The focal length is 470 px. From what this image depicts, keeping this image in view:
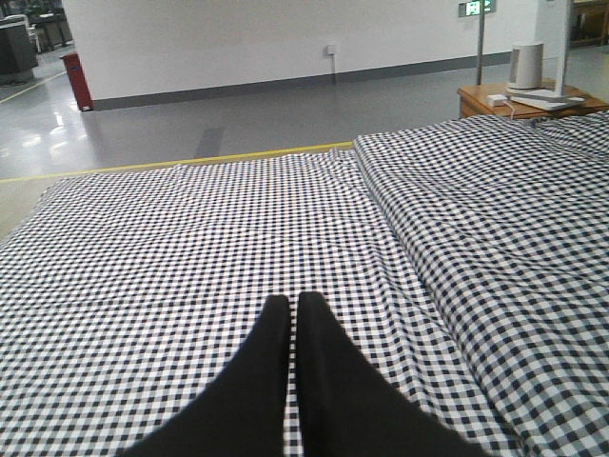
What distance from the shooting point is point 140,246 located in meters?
1.100

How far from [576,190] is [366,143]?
0.595 metres

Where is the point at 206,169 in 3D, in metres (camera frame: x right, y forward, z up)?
(-0.279, 1.513, 0.121)

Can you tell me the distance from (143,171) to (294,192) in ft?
1.919

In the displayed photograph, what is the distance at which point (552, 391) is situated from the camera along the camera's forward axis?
1.725 feet

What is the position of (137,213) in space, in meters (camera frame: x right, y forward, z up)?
(-0.417, 1.269, -0.017)

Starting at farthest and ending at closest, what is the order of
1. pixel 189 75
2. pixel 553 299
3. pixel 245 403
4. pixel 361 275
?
1. pixel 189 75
2. pixel 361 275
3. pixel 553 299
4. pixel 245 403

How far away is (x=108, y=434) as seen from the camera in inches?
24.82

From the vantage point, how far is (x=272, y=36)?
4.433 m

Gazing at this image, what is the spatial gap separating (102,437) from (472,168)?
3.014 ft

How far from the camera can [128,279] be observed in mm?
977

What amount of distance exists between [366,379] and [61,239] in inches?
49.64

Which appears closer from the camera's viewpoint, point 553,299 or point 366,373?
point 366,373

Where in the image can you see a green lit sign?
(477, 9)

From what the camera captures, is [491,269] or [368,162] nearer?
[491,269]

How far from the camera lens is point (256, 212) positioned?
1.185 m

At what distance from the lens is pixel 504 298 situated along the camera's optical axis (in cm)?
67.2

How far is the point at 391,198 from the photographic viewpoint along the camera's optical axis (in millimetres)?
1066
